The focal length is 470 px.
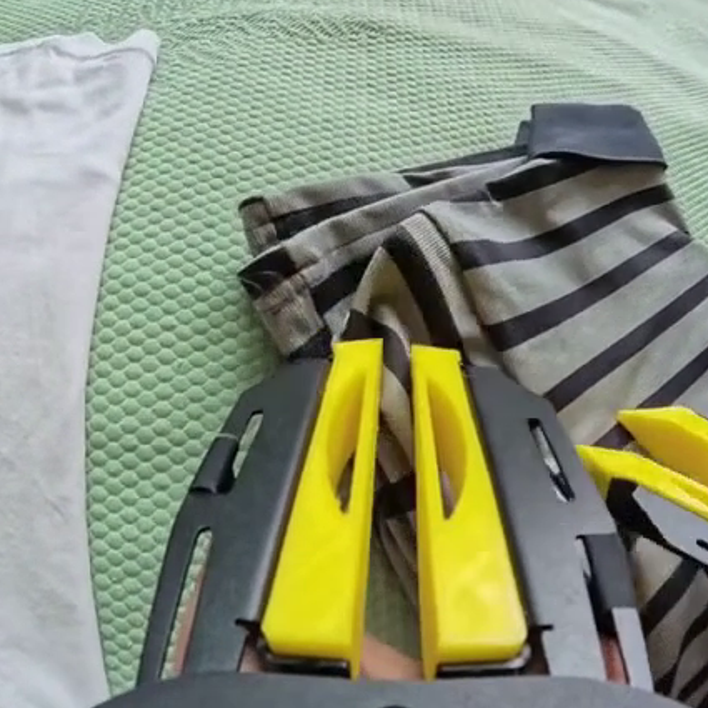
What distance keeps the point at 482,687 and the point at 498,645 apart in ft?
0.040

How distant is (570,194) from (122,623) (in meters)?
0.301

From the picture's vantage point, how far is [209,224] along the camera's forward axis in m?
0.205

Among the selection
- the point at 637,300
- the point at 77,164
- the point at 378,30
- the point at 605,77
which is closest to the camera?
the point at 77,164

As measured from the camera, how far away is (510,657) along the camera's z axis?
0.193ft

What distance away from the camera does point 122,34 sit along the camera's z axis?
9.60 inches

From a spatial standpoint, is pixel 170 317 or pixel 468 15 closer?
pixel 170 317

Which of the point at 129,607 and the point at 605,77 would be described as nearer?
the point at 129,607

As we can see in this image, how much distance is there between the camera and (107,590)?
158 millimetres

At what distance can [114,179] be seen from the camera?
197mm

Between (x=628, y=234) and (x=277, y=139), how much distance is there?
207 mm

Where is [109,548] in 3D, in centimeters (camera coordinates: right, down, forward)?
(-9.8, 7.5, 16.2)

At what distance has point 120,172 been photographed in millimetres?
201

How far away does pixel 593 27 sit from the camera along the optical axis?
14.58 inches

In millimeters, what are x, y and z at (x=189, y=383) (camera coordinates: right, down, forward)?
(-66, 11, 183)

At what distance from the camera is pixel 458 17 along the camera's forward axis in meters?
0.311

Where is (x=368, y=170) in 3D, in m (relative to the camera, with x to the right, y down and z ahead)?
(0.007, -0.095, 0.233)

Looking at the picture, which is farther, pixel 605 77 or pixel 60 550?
pixel 605 77

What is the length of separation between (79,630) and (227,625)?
142 mm

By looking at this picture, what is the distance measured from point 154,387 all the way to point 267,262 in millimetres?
69

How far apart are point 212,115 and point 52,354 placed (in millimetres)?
143

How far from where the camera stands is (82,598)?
0.153 m

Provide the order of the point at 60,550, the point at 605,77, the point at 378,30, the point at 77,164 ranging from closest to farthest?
the point at 60,550 < the point at 77,164 < the point at 378,30 < the point at 605,77
